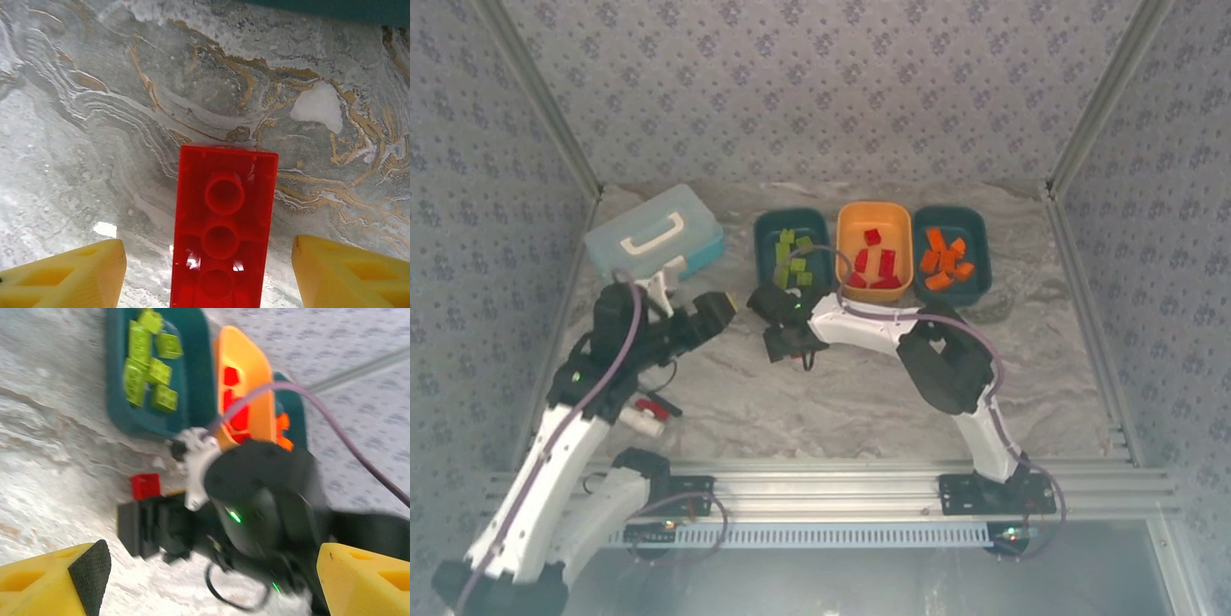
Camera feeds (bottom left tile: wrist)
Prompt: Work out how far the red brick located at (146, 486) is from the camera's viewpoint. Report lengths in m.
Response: about 0.325 m

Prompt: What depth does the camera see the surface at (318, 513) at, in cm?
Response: about 14.8 cm

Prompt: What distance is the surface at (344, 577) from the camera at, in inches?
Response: about 3.0 in

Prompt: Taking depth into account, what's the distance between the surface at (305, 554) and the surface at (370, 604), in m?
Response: about 0.095 m

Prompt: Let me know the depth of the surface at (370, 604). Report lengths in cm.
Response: about 6.3 cm

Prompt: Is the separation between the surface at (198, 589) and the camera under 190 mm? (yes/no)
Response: no

